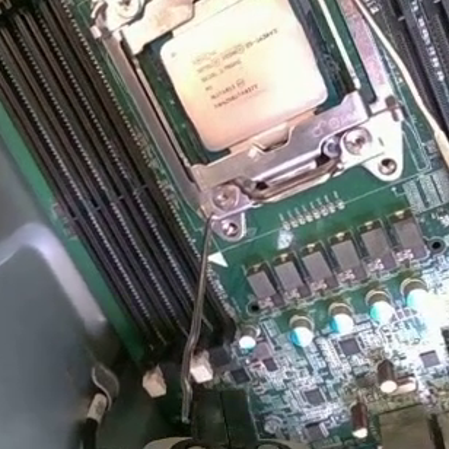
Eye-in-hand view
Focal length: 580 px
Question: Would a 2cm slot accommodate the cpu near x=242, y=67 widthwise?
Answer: no

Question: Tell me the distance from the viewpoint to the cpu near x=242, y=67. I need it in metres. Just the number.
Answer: 0.176

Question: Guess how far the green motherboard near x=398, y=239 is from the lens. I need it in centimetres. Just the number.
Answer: 18.9

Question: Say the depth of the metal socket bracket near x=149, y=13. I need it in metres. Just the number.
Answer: 0.176

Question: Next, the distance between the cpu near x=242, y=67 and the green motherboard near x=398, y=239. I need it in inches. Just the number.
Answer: 3.0

